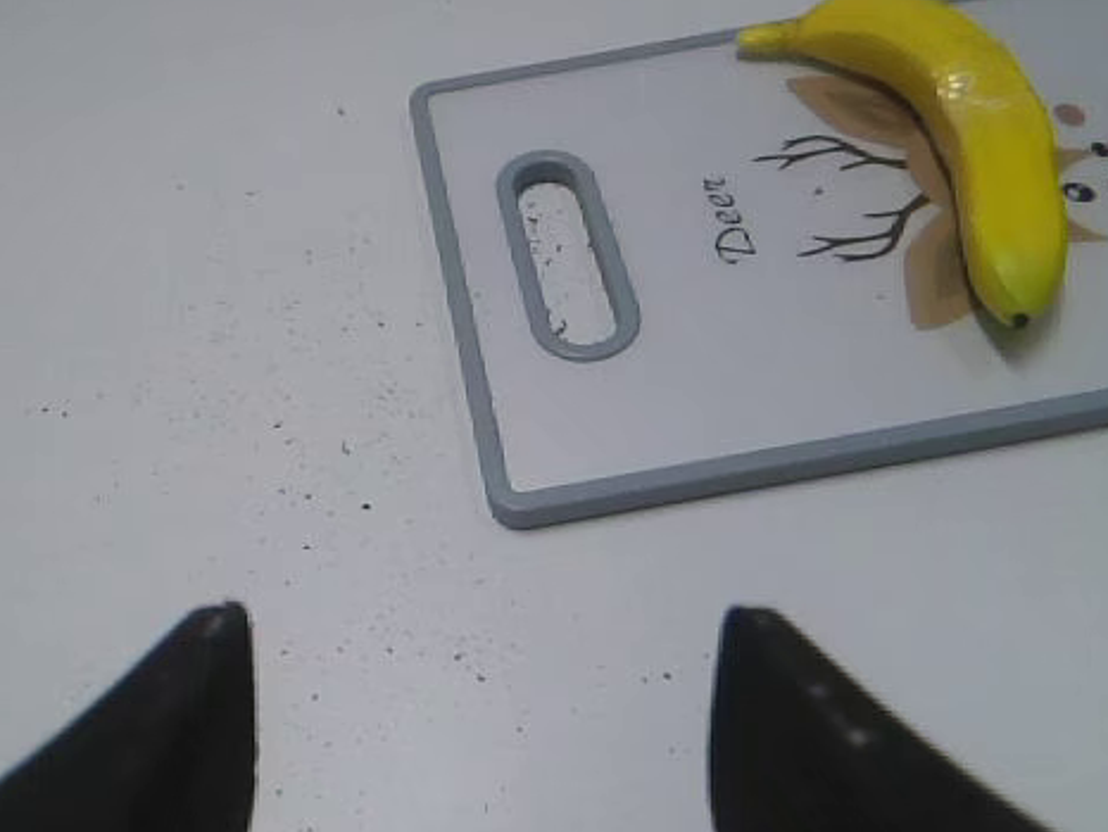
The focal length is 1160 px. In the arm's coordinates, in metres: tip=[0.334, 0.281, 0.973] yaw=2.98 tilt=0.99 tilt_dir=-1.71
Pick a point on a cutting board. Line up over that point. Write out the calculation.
Cutting board: pixel (757, 317)
Going straight down, the gripper lands: below the picture
Offset right in the picture ~ 0.092 m
Offset up in the picture ~ 0.213 m
Picture right, in the arm's axes = (cos(yaw), sin(yaw)) = (cos(2.98), sin(2.98)) = (-0.987, 0.161)
Picture up, in the arm's axes = (-sin(yaw), cos(yaw)) = (-0.161, -0.987)
Move = offset right * picture right + offset up * picture up = 0.092 * (-0.987, 0.161) + 0.213 * (-0.161, -0.987) = (-0.125, -0.195) m
Target = tip + move = (0.334, 0.281) + (-0.125, -0.195) = (0.209, 0.086) m
Distance to move = sqrt((-0.125)**2 + (-0.195)**2) = 0.232 m
Lined up to begin with (within 0.02 m)? 0.232 >= 0.02, so no
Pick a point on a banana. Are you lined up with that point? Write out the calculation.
Banana: pixel (916, 43)
Going straight down, the gripper lands: below the picture
Offset right in the picture ~ 0.156 m
Offset up in the picture ~ 0.312 m
Picture right, in the arm's axes = (cos(yaw), sin(yaw)) = (cos(2.98), sin(2.98)) = (-0.987, 0.161)
Picture up, in the arm's axes = (-sin(yaw), cos(yaw)) = (-0.161, -0.987)
Move = offset right * picture right + offset up * picture up = 0.156 * (-0.987, 0.161) + 0.312 * (-0.161, -0.987) = (-0.204, -0.283) m
Target = tip + move = (0.334, 0.281) + (-0.204, -0.283) = (0.130, -0.002) m
Distance to move = sqrt((-0.204)**2 + (-0.283)**2) = 0.349 m
Lined up (within 0.02 m)? 0.349 >= 0.02, so no
